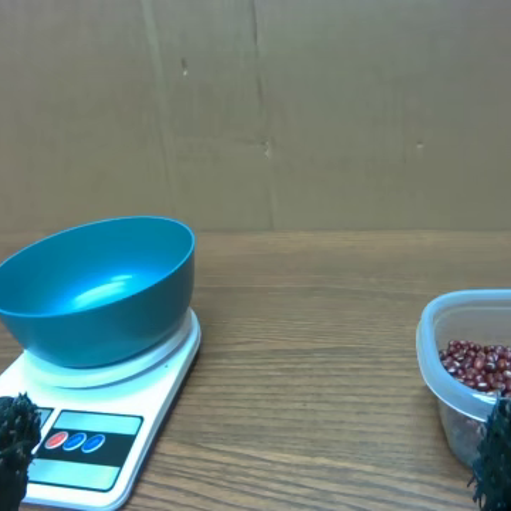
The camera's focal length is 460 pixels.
Question: Given a maximum jaw aperture of 0.2m, is the blue bowl at <90, 293> too wide to be grasped between the jaws? Return JSON.
Answer: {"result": false}

Question: Looking through the camera, how would the blue bowl at <90, 293> have to move, left/right, up/down and forward/back, to end up at the white scale at <102, 403>? Answer in m. Count right and down and forward as positive. Return JSON.
Answer: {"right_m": 0.048, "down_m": 0.073, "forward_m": -0.102}

